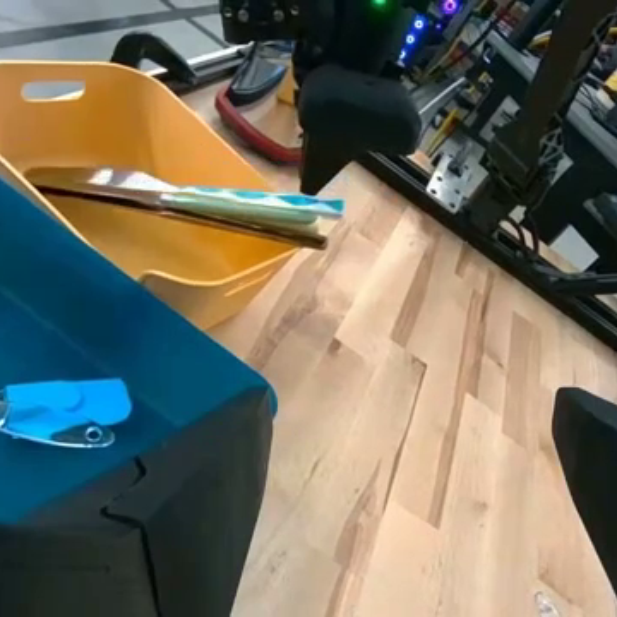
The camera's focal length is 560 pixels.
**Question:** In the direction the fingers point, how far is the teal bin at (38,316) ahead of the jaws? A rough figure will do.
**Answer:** 8 inches

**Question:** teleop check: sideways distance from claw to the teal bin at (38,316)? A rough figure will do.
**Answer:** Left 8 inches

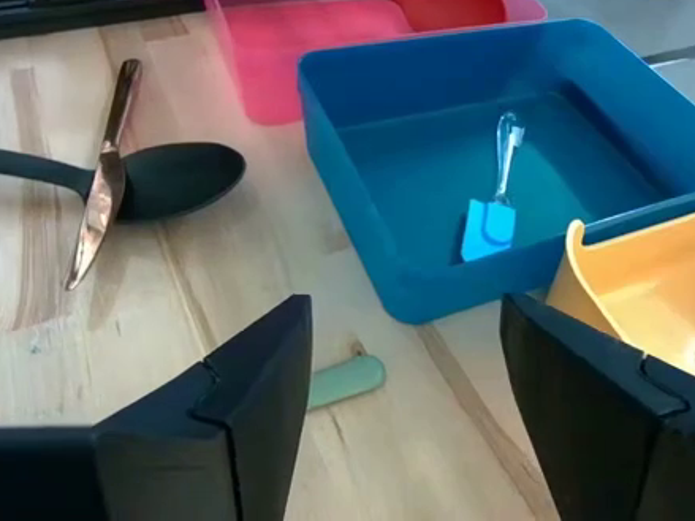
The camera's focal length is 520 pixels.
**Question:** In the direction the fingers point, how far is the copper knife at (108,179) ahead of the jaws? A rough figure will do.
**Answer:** 8 inches

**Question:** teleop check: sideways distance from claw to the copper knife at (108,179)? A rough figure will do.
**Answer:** Left 7 inches

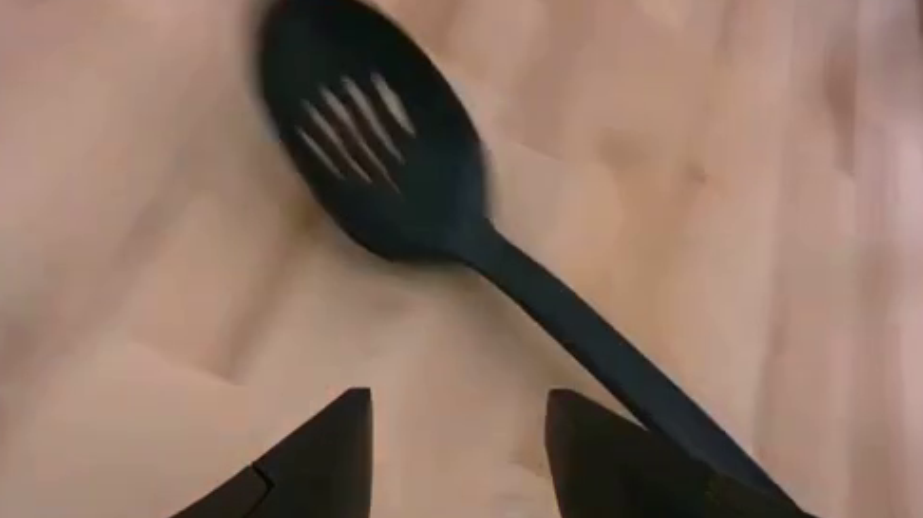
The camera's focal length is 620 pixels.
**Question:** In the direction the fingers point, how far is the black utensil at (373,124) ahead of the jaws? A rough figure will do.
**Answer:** 5 inches

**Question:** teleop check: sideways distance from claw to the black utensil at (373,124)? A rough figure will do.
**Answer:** Left 1 inch

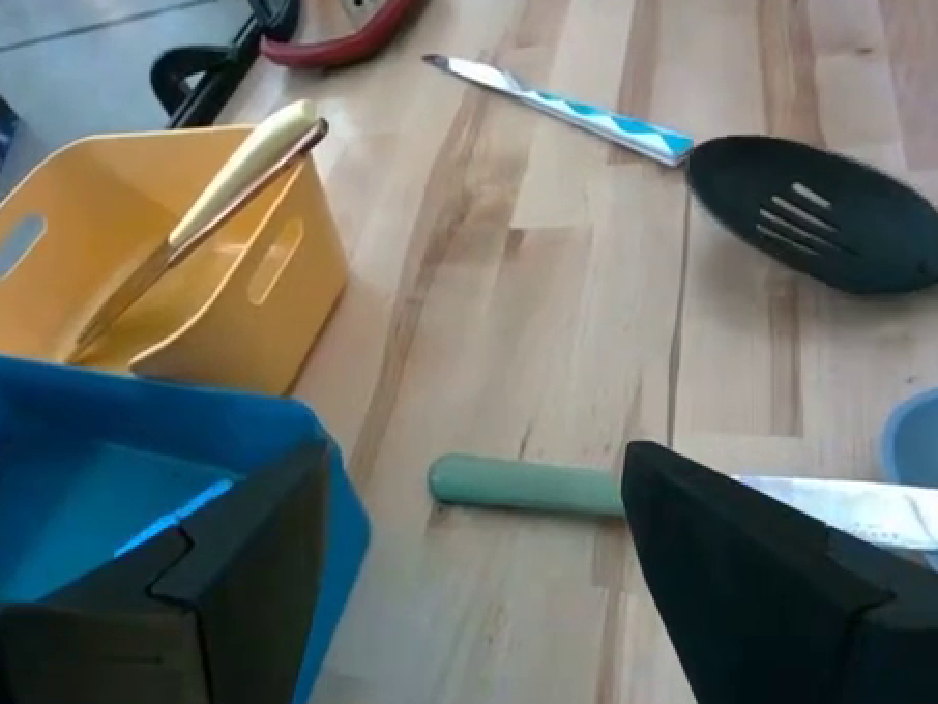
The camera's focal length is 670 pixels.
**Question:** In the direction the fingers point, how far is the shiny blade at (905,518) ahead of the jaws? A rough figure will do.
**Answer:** 3 inches

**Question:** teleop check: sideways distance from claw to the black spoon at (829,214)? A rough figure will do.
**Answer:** Right 6 inches

